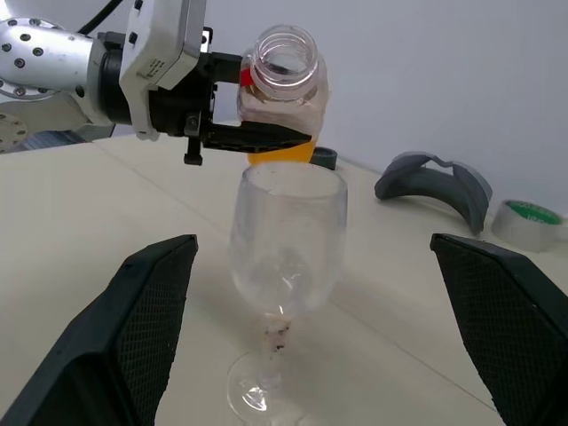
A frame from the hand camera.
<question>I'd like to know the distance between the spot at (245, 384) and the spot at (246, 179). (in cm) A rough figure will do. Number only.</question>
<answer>17</answer>
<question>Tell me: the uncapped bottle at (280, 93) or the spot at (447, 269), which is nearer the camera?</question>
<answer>spot at (447, 269)</answer>
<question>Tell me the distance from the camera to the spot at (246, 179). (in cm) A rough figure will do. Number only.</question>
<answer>18</answer>
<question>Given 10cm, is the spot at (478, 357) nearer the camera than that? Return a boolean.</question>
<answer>True</answer>
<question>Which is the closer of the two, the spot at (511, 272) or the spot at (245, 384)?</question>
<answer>spot at (511, 272)</answer>
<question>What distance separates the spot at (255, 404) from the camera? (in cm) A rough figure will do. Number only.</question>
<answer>25</answer>
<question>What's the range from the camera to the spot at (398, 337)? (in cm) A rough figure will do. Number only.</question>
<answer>32</answer>
